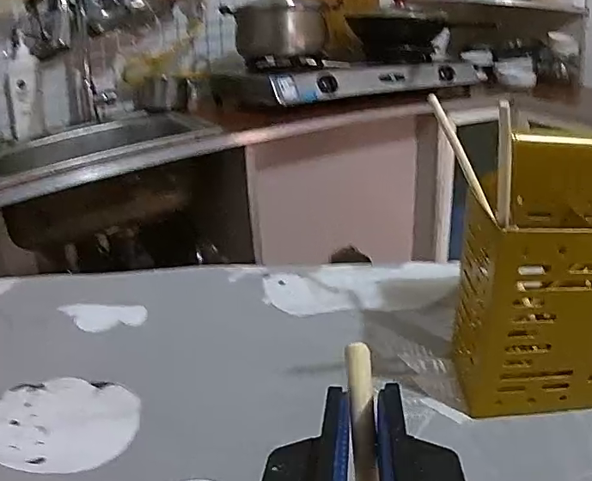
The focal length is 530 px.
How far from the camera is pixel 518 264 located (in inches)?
10.39

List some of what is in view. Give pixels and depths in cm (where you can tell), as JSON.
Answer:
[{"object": "sink", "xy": [87, 148]}, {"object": "gold perforated utensil holder", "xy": [576, 319], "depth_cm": 27.5}, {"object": "gas stove", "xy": [353, 75], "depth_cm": 126.6}, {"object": "grey patterned table", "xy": [61, 345], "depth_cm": 39.2}]

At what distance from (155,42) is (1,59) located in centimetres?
44.7

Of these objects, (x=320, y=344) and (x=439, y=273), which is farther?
(x=439, y=273)

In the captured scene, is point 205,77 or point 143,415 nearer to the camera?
point 143,415

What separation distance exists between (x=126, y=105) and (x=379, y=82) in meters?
0.694

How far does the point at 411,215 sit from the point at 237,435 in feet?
4.222

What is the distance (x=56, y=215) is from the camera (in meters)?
0.992

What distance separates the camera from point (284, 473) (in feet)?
0.288

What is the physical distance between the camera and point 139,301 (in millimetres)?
454

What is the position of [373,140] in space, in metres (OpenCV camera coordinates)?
(0.194, -0.257, 1.334)

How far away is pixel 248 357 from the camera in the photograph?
0.376m

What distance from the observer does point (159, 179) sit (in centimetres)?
109.6

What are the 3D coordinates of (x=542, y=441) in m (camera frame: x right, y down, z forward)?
(0.148, 0.122, 0.281)

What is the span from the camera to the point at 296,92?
3.871 ft

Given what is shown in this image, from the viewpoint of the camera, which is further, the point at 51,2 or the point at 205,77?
the point at 205,77

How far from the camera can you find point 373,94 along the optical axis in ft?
4.396

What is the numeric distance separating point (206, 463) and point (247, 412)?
0.156 ft
